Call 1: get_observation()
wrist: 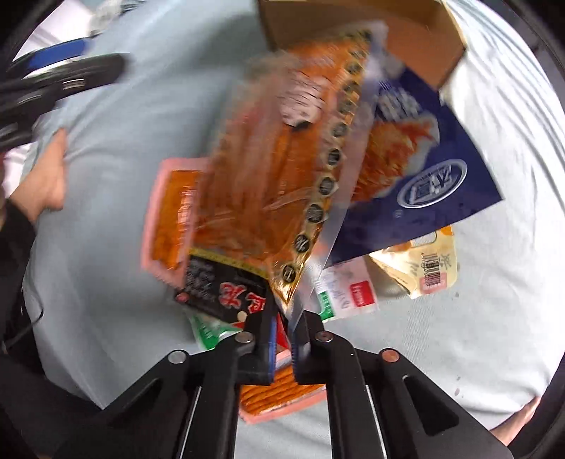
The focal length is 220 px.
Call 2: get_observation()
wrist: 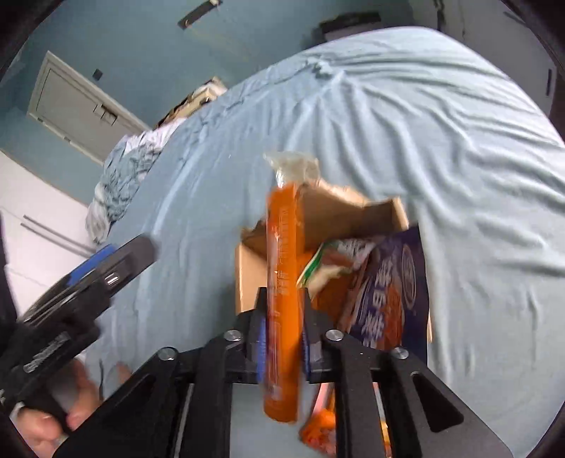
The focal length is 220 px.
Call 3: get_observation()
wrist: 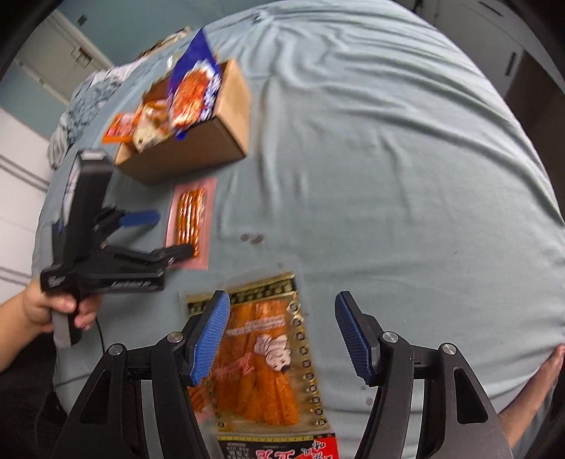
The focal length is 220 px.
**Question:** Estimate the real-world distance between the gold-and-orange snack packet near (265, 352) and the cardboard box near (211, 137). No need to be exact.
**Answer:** 19 cm.

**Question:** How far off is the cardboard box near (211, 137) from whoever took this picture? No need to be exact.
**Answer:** 19 cm.

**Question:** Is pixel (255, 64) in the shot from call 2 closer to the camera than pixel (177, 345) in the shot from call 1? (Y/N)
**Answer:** N.

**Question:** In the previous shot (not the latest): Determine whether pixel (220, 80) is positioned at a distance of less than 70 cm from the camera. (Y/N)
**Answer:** N.

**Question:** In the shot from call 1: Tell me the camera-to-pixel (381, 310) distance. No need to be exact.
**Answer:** 16 cm.

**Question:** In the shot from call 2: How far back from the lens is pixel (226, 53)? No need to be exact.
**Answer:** 118 cm.

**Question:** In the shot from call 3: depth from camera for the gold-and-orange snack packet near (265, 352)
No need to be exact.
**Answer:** 14 cm.

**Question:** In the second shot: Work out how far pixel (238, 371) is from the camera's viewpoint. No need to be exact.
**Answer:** 7 cm.

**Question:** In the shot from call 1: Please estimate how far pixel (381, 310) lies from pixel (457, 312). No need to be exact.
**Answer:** 8 cm.

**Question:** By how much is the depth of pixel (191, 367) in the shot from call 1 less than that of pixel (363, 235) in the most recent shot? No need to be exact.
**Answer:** 9 cm.

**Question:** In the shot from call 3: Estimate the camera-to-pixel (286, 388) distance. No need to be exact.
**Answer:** 13 cm.

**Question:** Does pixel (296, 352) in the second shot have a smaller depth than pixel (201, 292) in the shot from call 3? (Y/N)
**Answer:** Y.

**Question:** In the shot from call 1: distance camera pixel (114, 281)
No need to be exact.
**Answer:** 20 cm.

